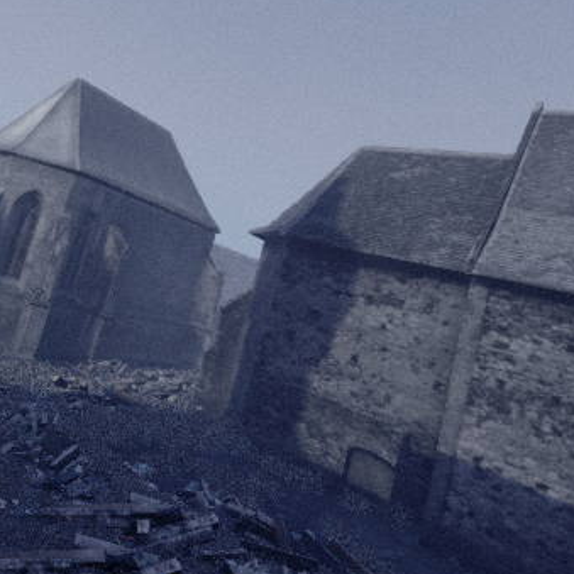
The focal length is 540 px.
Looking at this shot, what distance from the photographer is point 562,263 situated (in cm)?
1485

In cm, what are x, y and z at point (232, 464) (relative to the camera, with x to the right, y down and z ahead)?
(-169, 499, 1672)

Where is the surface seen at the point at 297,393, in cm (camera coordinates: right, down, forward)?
(19, 322, 1818)

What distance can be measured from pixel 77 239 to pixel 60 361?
196 inches

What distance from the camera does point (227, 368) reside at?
21.8 m

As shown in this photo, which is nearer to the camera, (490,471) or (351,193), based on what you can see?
(490,471)

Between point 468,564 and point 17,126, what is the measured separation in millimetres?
21503

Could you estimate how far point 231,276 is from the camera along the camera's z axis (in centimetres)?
5507

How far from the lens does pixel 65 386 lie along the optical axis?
17.4 m

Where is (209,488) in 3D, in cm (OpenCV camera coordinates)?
(-202, 482, 1423)

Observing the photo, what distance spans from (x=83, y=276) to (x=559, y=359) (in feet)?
56.4

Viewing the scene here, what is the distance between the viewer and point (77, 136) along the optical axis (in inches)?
847

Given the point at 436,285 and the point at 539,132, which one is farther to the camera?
the point at 539,132

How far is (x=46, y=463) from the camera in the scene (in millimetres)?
11506

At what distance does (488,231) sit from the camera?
1597cm

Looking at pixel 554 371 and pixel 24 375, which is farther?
pixel 24 375

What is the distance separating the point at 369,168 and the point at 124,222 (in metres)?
10.9

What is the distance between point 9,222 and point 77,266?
3390 millimetres

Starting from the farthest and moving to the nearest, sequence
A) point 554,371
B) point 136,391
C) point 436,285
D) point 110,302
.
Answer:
point 110,302
point 136,391
point 436,285
point 554,371

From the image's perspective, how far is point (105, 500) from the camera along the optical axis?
10.4 metres

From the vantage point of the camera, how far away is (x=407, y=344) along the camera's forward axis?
55.3 feet

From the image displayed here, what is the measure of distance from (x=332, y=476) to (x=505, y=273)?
7673 mm

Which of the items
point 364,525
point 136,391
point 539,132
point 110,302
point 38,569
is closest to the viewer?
point 38,569
